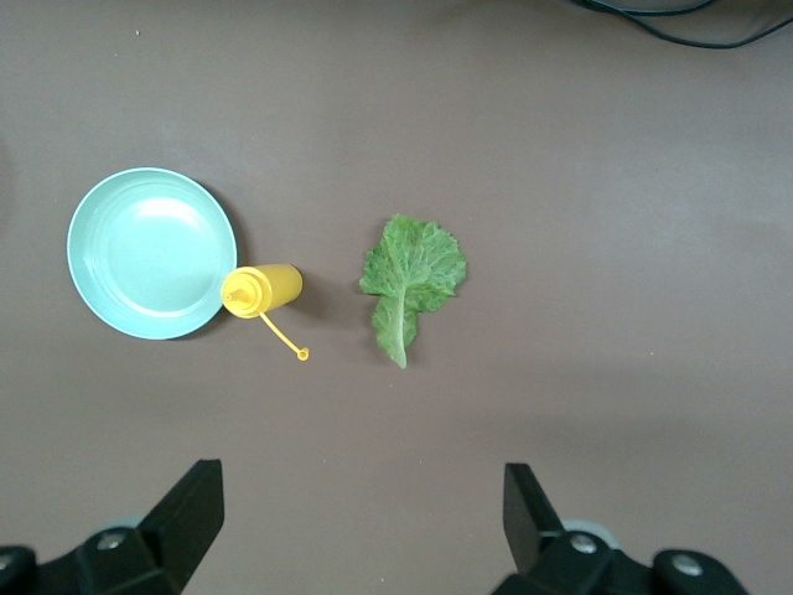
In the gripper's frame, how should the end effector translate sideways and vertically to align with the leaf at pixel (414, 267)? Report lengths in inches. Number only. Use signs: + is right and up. 1.2, 2.0
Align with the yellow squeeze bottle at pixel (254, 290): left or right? left
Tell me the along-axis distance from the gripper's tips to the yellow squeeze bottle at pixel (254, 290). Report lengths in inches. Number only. 10.6
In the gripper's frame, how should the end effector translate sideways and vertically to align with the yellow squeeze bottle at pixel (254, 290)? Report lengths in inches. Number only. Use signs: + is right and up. -4.5, 1.4
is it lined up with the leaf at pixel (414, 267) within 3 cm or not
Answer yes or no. No
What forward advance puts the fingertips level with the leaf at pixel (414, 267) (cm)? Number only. 39.8
